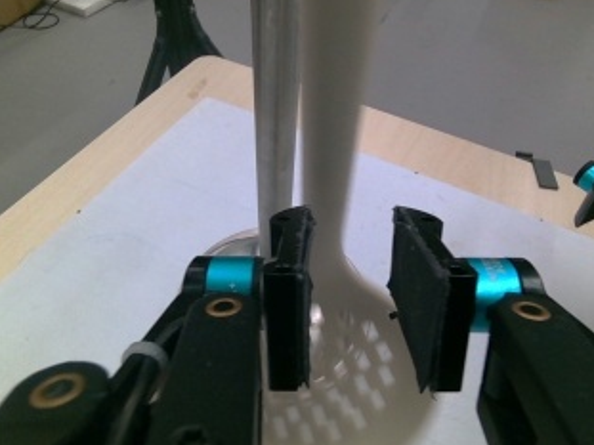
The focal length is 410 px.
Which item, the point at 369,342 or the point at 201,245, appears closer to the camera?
the point at 369,342

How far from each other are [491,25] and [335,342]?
7.018 ft

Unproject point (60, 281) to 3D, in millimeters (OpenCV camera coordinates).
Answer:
(-183, 46, 323)

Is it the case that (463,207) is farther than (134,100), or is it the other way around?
(134,100)

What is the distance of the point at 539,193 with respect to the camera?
41.1 centimetres

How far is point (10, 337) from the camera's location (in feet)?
0.973

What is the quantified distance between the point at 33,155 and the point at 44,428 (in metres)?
1.440

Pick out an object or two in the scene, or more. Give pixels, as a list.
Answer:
- handle (337, 138)
- pole (275, 109)

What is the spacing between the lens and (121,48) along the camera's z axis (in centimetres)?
162.1

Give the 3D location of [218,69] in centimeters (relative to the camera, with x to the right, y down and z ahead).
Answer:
(-9.8, -19.2, 52.1)

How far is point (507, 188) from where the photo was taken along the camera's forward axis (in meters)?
0.414

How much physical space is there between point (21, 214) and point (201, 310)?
0.378 meters

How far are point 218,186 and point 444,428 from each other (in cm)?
26.6

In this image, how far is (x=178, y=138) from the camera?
420mm

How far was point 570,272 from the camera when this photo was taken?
349 millimetres

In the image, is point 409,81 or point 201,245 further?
point 409,81

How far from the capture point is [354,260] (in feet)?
1.123

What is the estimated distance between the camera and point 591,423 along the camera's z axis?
0.154 feet
